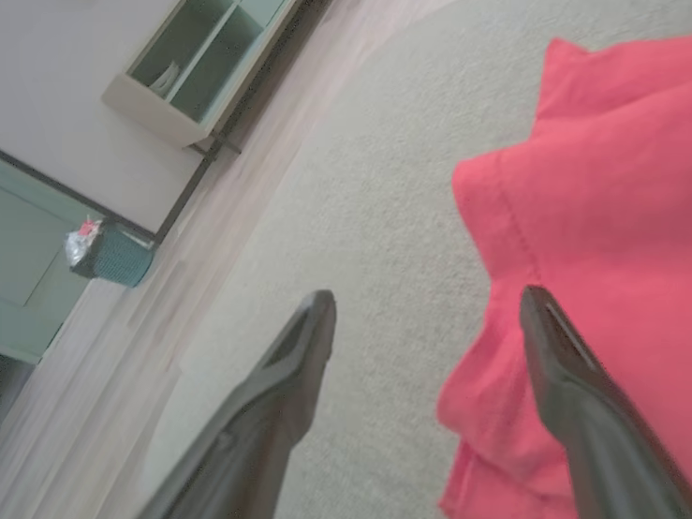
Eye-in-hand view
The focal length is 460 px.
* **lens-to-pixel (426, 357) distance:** 18.0 centimetres
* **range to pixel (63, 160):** 197.5 centimetres
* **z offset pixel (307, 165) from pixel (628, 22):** 22.4 centimetres
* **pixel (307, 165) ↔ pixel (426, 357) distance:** 26.4 centimetres
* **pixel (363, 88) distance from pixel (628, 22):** 25.0 centimetres
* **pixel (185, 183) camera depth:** 221.9 centimetres
